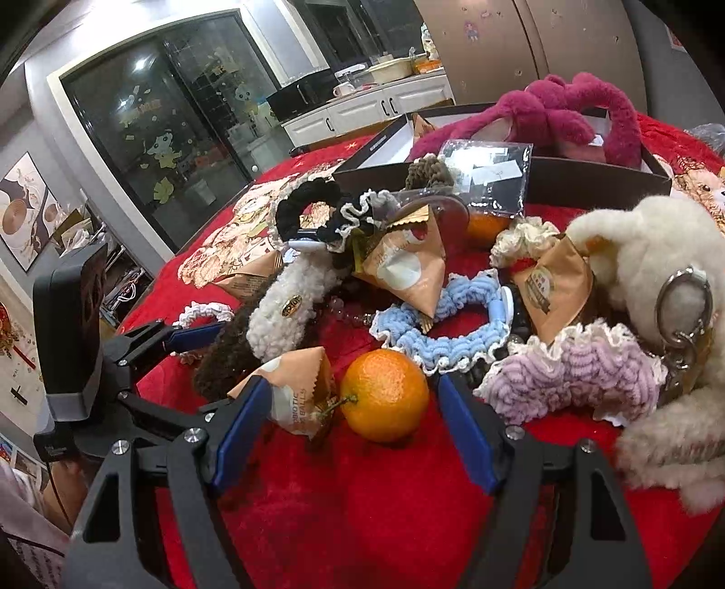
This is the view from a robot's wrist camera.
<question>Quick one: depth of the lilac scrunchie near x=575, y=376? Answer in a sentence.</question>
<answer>From the lens, the lilac scrunchie near x=575, y=376 is about 2.6 inches away.</answer>
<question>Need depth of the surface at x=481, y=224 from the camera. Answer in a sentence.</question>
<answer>The distance from the camera to the surface at x=481, y=224 is 6.0 inches.</answer>
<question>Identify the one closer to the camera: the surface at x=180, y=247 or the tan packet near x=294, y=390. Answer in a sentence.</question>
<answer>Depth-wise, of the surface at x=180, y=247 and the tan packet near x=294, y=390, the nearer is the tan packet near x=294, y=390.</answer>
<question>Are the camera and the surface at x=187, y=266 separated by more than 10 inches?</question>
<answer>Yes</answer>
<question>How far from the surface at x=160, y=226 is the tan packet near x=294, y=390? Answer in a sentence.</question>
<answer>As the crow flies, the tan packet near x=294, y=390 to the surface at x=160, y=226 is 68.1 inches.</answer>
